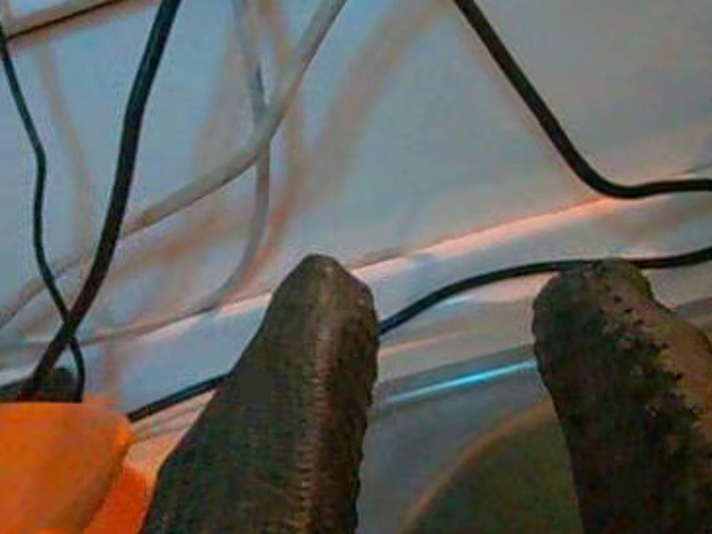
Q1. am i right that point <590, 143> is further from camera than point <129, 156>
A1. yes

Q2. What's the distance from my viewpoint to point <248, 431> in cm?
A2. 7.0

Q3. What's the depth to point <118, 193> in cm?
A3. 33.0

Q4. Where along the depth axis is point <582, 375>, counting from the camera in cm?
A4. 9.1

